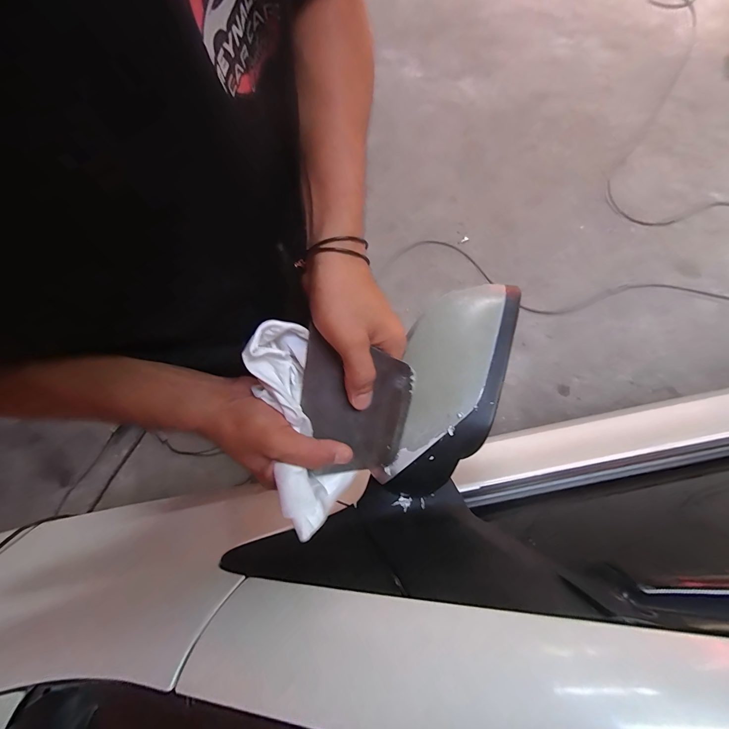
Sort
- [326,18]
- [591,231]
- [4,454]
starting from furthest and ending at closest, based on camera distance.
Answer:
[591,231], [4,454], [326,18]

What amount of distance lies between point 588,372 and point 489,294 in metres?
1.39

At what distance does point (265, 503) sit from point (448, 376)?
20.84 inches

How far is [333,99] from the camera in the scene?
267mm

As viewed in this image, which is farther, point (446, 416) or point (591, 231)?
point (591, 231)

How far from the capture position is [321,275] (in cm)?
25.8

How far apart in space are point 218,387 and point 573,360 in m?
1.59

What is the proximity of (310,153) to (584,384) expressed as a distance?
1510 mm

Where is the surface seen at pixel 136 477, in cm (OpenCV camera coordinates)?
(-87.1, 43.1, 130.4)

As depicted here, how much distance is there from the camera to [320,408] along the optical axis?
0.994 ft

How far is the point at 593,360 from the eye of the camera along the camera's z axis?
4.899 feet

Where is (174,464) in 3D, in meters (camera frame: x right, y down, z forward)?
(-0.741, 0.390, 1.324)

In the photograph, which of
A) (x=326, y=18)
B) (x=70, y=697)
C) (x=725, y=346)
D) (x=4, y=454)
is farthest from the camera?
(x=725, y=346)

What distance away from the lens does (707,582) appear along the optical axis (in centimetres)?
20.3

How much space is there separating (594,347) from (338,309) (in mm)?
1648

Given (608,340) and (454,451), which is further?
(608,340)

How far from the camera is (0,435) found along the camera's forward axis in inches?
53.05

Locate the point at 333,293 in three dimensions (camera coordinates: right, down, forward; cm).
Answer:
(-2.3, -5.2, 25.2)

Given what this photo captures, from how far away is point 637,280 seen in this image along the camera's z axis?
1581 millimetres

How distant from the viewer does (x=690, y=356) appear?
141.5cm

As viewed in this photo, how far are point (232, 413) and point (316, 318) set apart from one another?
0.360 ft

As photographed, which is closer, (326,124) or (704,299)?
(326,124)

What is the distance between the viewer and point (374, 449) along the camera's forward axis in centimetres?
31.6
